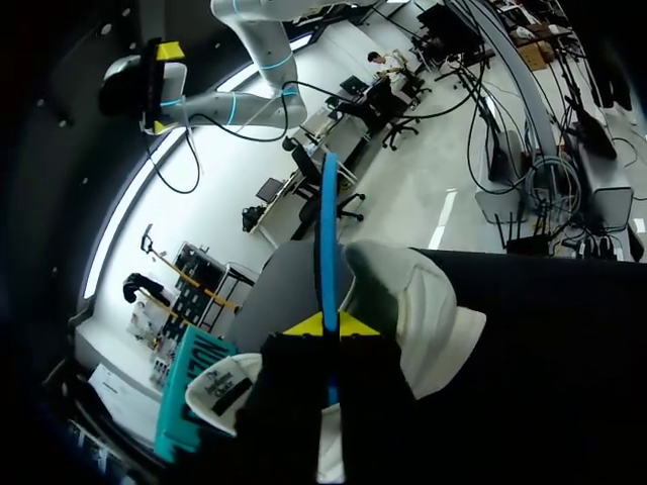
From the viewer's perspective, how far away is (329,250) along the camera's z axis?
0.302ft

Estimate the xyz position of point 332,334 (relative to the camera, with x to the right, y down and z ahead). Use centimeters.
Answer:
(0.2, 4.3, 8.8)

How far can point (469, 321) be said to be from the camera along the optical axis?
0.13 meters

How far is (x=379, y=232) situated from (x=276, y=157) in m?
2.20

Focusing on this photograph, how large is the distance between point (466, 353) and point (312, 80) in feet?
14.54

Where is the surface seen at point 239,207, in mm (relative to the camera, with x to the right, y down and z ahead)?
(-1310, -447, 2934)

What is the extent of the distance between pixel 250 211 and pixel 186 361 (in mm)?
2710

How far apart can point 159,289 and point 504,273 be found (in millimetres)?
3008

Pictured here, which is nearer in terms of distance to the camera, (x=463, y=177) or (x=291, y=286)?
(x=291, y=286)

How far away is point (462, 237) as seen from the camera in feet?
3.32

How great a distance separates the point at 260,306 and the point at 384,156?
107.24 inches

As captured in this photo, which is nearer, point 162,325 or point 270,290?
point 270,290

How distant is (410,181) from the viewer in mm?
1854

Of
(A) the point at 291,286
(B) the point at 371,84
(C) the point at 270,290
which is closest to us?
(A) the point at 291,286

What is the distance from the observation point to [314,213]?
85.84 inches

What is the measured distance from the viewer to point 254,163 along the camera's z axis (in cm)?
299.1

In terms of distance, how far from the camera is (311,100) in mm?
3283

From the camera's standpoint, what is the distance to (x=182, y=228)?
2611 millimetres

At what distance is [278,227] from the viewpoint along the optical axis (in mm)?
3124

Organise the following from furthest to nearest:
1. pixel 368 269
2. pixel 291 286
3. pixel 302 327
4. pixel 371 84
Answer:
pixel 371 84
pixel 291 286
pixel 368 269
pixel 302 327

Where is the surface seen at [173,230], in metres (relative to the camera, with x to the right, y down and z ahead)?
(-2.290, -0.104, 2.554)

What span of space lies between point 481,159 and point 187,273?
9.999 feet
